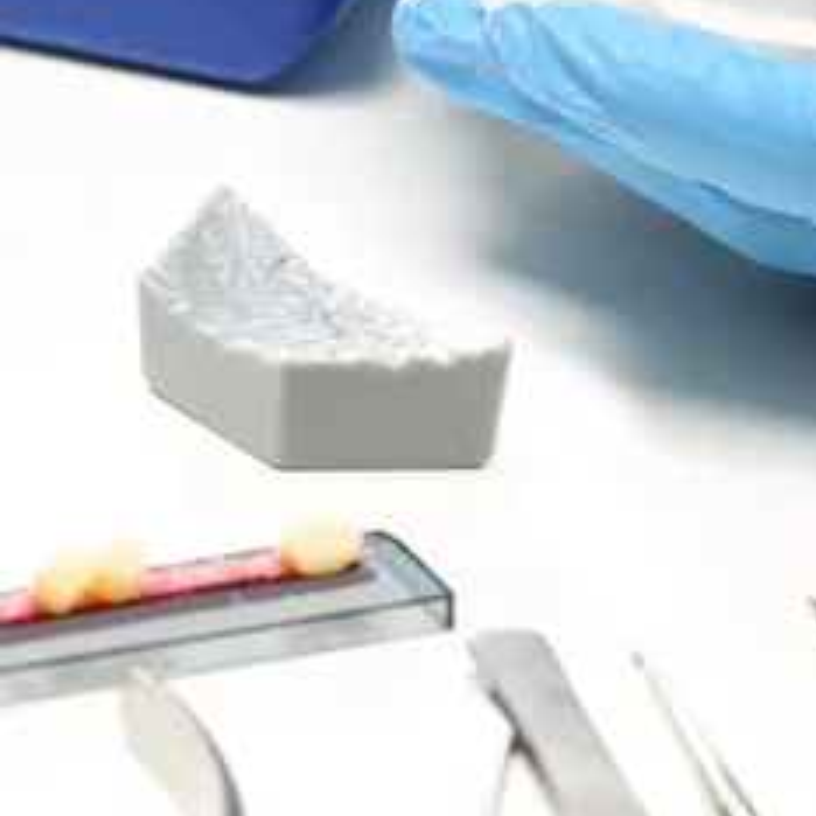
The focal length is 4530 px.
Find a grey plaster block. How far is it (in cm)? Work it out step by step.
Location: (306, 358)
Edges: (141, 281), (495, 439)
Span in the image = √((495 − 141)² + (439 − 281)²) = 388 px
Actual span ≈ 4.4 cm
Depth = focal length × actual span / span in the image = 4530 × 4.4 / 388 = 51.4 cm
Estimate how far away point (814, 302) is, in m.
0.563
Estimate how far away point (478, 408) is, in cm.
51.3
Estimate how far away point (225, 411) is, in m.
0.514
